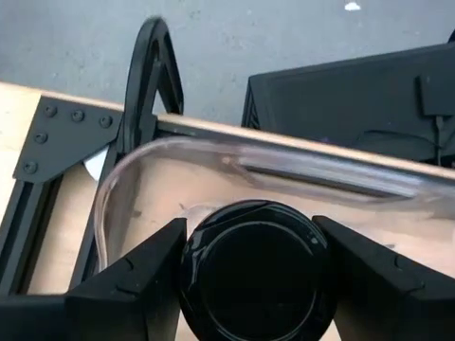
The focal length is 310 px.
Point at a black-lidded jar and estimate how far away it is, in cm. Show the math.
Position in the image: (256, 270)
Edges: (180, 270), (333, 270)
Span in the image = 333 - 180 = 153 px
Real span ≈ 4.1 cm
Depth = focal length × real span / span in the image = 310 × 4.1 / 153 = 8.3 cm
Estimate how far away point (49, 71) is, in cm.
117.0
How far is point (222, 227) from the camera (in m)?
0.081
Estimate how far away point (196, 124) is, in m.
0.203
